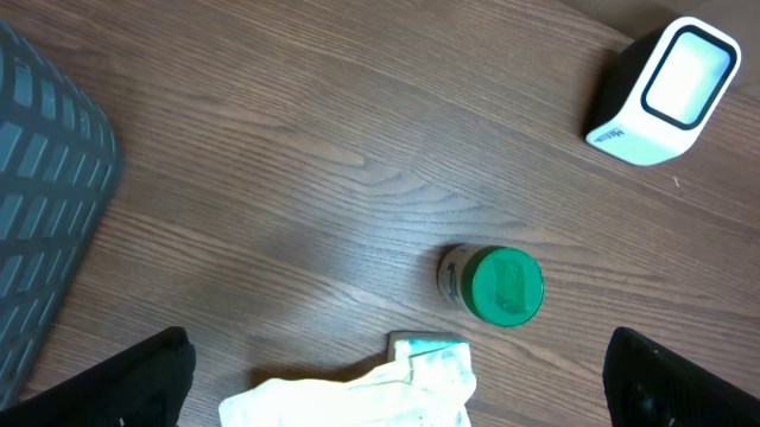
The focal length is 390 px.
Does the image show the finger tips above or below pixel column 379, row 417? Above.
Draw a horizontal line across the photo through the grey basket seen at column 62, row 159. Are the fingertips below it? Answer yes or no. Yes.
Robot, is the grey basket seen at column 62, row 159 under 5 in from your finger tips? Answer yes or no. No.
